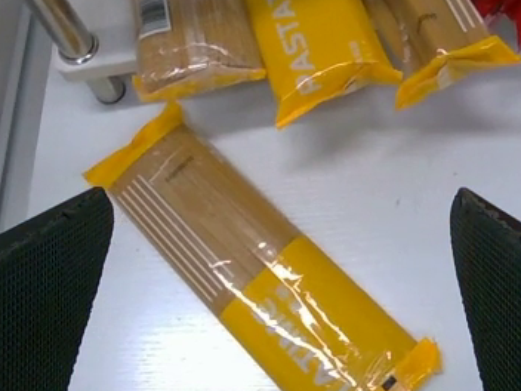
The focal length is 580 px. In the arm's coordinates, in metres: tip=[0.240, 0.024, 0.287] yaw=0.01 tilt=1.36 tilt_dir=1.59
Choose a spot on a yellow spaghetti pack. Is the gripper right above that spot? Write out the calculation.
Yellow spaghetti pack: pixel (324, 341)
Going straight down, the gripper lands at: (311, 338)
Error right in the image ≈ 0.009 m
Error up in the image ≈ -0.002 m
Image right, in the arm's axes = (cos(yaw), sin(yaw)) = (cos(0.01), sin(0.01)) = (1.000, 0.010)
Image up, in the arm's axes = (-sin(yaw), cos(yaw)) = (-0.010, 1.000)
Move = error right × image right + error up × image up = 0.009 × (1.000, 0.010) + (-0.002) × (-0.010, 1.000) = (0.009, -0.002) m
Goal = tip + move = (0.240, 0.024) + (0.009, -0.002) = (0.249, 0.022) m
Distance to move = √(0.009² + (-0.002)²) = 0.009 m
Lined up (within 0.02 m)? 0.009 < 0.02, so yes
